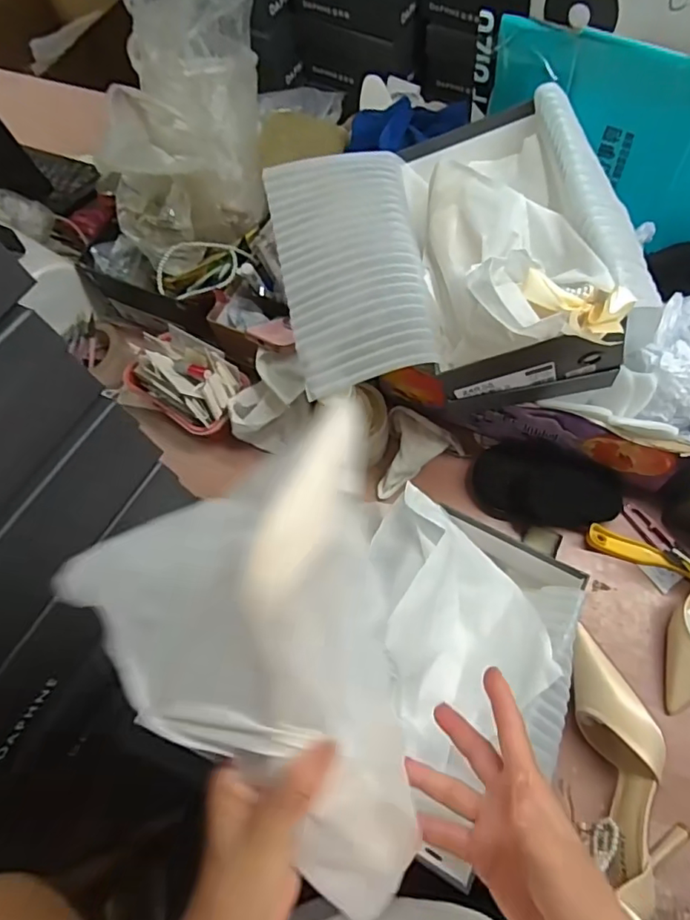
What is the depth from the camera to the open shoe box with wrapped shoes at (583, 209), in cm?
57.0
